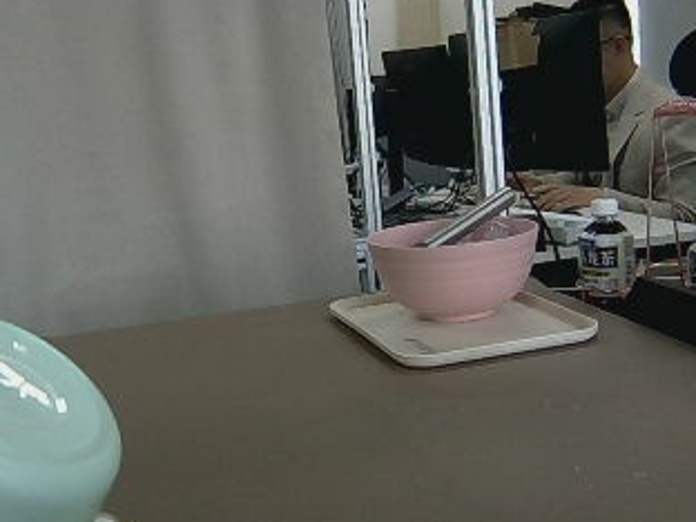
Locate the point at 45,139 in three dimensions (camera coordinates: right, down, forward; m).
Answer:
(-0.550, -0.221, 1.846)

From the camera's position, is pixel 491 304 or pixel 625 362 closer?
pixel 625 362

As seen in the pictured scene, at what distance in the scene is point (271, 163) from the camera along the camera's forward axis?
195.9 centimetres

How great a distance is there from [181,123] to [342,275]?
42.7 centimetres

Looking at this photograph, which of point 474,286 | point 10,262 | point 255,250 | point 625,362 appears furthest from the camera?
point 255,250

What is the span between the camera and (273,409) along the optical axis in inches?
36.44

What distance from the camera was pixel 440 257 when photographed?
113.0 cm

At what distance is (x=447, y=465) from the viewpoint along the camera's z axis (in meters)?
0.763

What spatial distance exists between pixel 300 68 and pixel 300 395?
3.640ft

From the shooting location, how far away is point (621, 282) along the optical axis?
1209mm

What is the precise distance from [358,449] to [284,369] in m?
0.250

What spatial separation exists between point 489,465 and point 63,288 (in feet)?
4.224

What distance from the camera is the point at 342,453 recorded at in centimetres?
80.0

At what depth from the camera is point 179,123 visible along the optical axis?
1902 mm

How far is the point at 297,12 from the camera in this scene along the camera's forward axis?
6.364ft

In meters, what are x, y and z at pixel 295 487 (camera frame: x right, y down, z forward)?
(-0.038, 0.163, 0.743)

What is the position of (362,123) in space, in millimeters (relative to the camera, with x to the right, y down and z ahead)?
(28, -269, 2019)

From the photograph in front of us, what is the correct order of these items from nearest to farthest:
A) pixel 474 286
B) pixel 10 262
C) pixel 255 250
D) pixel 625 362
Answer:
pixel 625 362, pixel 474 286, pixel 10 262, pixel 255 250

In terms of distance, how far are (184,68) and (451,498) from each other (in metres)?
1.350

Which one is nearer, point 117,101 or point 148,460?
point 148,460

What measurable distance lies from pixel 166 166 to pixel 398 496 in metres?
1.294

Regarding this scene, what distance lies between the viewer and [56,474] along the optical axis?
228 millimetres

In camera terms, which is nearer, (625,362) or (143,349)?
(625,362)
